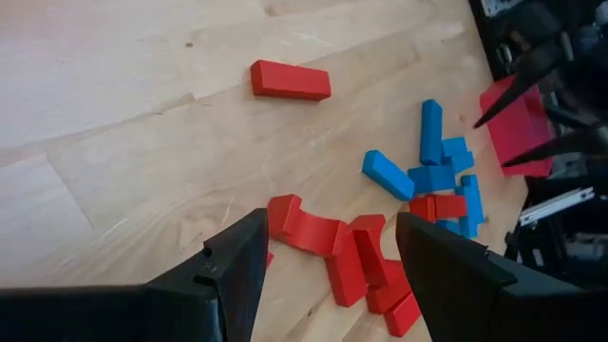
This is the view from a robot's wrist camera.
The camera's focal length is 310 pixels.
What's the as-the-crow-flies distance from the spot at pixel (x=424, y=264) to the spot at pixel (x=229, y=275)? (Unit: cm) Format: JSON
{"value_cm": 5.4}

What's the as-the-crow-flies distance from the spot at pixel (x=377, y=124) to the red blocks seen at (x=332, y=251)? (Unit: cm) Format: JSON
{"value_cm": 17.1}

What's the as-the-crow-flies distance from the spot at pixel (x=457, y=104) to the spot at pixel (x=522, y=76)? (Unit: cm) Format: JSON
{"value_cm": 22.7}

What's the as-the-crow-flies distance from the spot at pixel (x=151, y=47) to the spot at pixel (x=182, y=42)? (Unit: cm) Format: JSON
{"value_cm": 2.3}

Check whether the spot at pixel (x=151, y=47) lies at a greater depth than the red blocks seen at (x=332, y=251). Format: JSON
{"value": false}

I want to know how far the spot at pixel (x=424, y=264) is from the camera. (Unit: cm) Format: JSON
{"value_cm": 8.7}

